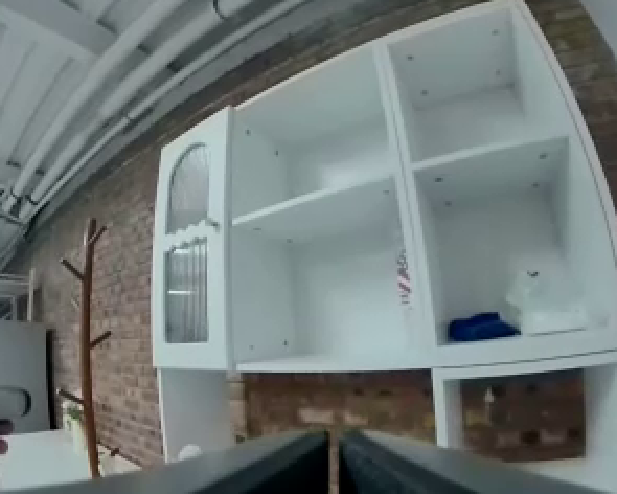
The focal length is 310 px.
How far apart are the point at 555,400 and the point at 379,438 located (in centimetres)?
72.9

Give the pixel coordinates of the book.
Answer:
(404, 277)

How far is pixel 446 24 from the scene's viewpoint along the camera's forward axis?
531 millimetres

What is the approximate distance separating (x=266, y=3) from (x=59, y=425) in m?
3.00

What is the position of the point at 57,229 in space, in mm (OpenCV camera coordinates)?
(-2252, -197, 2463)

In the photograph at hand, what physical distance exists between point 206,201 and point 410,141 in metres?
0.49

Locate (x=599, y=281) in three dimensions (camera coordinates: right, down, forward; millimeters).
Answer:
(426, 43, 356)

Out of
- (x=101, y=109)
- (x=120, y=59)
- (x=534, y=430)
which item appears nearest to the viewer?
(x=534, y=430)

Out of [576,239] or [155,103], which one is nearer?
[576,239]

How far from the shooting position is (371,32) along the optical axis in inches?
40.77

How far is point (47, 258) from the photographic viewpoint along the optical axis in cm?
251.7

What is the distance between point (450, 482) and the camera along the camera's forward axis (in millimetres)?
57

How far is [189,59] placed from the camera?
143.6cm

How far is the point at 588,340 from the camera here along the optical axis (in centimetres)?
32.0

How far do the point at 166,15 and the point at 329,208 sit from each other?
1116mm

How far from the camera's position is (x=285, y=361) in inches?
24.49

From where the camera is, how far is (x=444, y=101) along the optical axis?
2.454 feet
